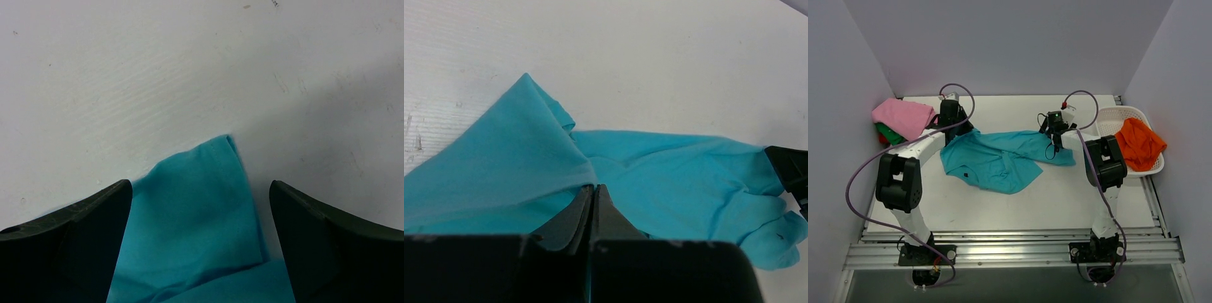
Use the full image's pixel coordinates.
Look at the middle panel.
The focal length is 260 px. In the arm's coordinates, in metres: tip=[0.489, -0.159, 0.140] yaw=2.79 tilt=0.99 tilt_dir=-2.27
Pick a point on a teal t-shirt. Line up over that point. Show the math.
Teal t-shirt: at (674, 183)
Spot straight below the gripper: (562, 180)
Gap right in the picture ≈ 0.156 m
Gap up in the picture ≈ -0.010 m
Picture right, in the arm's axes = (cos(yaw), sin(yaw)) = (cos(2.79), sin(2.79)) = (-0.939, 0.344)
Picture up, in the arm's axes = (-sin(yaw), cos(yaw)) = (-0.344, -0.939)
Move = gap right × picture right + gap up × picture up = 0.156 × (-0.939, 0.344) + (-0.010) × (-0.344, -0.939) = (-0.143, 0.063) m
Goal = tip + move = (0.489, -0.159) + (-0.143, 0.063) = (0.346, -0.096) m
Length of the move = √((-0.143)² + 0.063²) = 0.156 m
Lined up before moving (within 0.02 m)? 0.156 ≥ 0.02, so no
